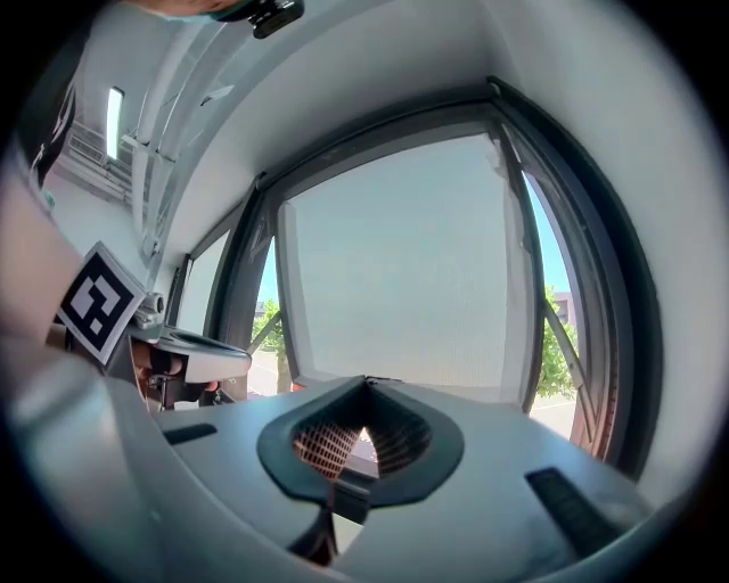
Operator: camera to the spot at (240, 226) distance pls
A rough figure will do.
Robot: Close to 52 cm.
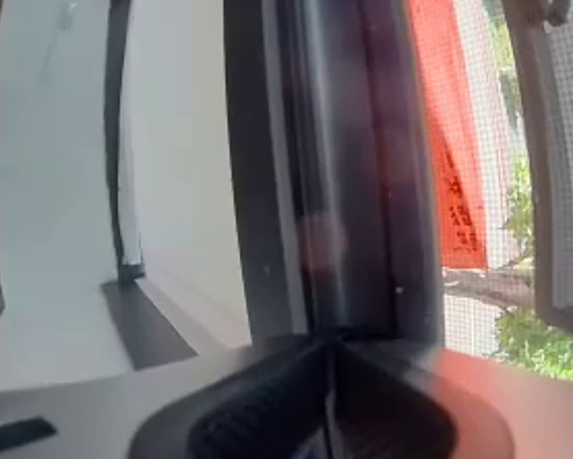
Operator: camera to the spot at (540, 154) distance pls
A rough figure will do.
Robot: Close to 27 cm.
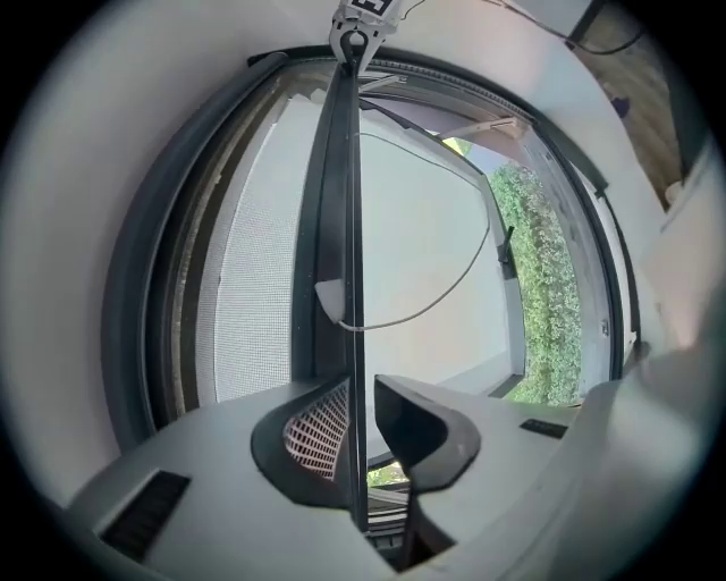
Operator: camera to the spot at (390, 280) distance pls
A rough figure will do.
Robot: Close to 30 cm.
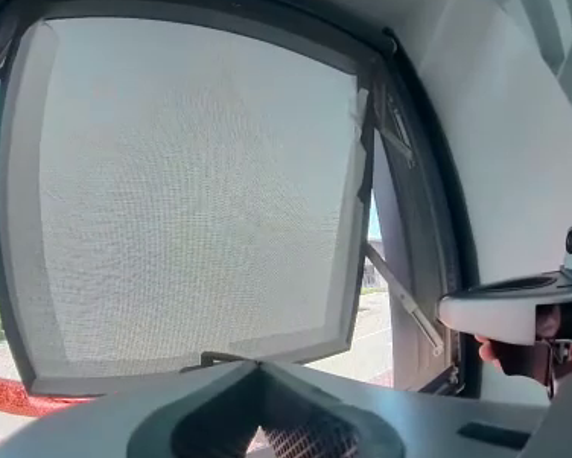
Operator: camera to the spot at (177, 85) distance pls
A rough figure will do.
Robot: Close to 38 cm.
